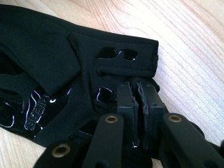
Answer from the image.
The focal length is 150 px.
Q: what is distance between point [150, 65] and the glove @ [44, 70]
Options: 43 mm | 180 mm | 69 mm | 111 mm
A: 69 mm
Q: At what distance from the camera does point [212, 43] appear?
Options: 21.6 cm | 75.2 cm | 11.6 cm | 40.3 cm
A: 11.6 cm
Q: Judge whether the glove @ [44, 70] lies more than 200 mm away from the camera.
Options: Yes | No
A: No
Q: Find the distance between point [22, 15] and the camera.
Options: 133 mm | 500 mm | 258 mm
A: 133 mm
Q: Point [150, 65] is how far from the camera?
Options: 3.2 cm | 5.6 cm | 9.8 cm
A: 9.8 cm
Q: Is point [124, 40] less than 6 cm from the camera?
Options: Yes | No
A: No
